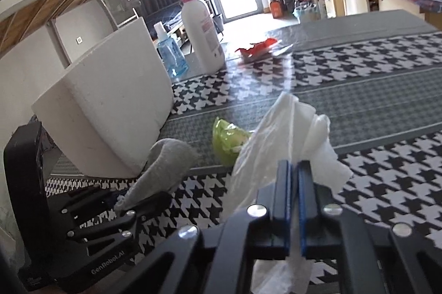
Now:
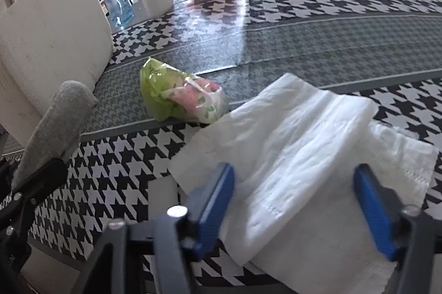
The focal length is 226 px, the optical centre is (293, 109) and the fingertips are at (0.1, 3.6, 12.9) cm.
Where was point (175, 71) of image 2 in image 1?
[241, 131]
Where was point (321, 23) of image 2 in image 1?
[355, 86]
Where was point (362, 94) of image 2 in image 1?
[385, 148]
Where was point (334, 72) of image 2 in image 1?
[364, 130]
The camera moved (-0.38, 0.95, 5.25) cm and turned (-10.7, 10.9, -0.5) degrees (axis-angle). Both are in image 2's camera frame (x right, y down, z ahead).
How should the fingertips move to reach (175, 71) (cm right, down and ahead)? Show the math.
Match in image 1: (241, 131)
Lens distortion: too large to triangulate
Depth by eye ≈ 14.0 cm
Right of the camera ≈ -8.2 cm
Down from the camera ≈ -2.7 cm
Offset = (right, down, depth) − fingertips = (-8.2, -2.7, 14.0) − (0.1, 3.6, 12.9) = (-8.3, -6.3, 1.1) cm
Is that point where the fingertips would close? no
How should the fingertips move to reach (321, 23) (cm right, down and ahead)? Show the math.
Match in image 1: (355, 86)
Lens distortion: too large to triangulate
Depth by eye ≈ 22.8 cm
Right of the camera ≈ 2.9 cm
Down from the camera ≈ -9.2 cm
Offset = (right, down, depth) − fingertips = (2.9, -9.2, 22.8) − (0.1, 3.6, 12.9) = (2.8, -12.8, 9.9) cm
Is that point where the fingertips would close? no
